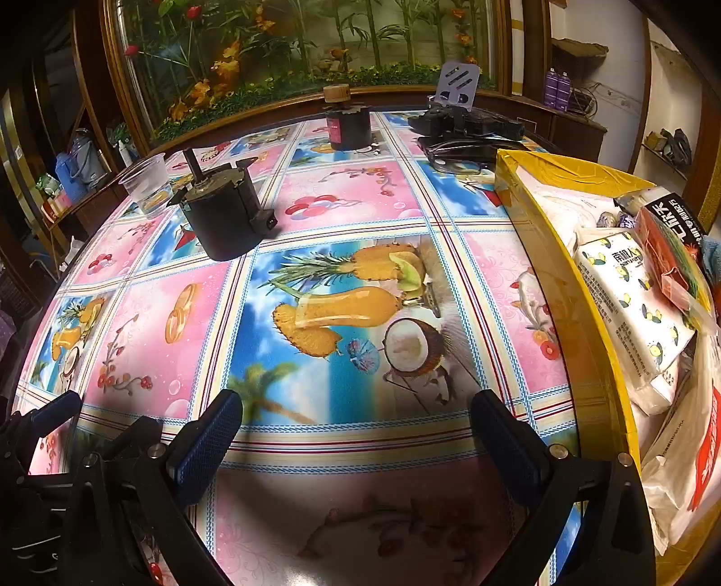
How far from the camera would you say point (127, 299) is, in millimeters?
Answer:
195 mm.
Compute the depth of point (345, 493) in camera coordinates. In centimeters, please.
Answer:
9.7 cm.
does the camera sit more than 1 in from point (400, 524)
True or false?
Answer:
True.
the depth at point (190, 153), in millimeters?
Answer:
152 mm.
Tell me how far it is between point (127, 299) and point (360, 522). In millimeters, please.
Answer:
260 mm.
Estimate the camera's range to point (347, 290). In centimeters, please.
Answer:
16.6 cm.
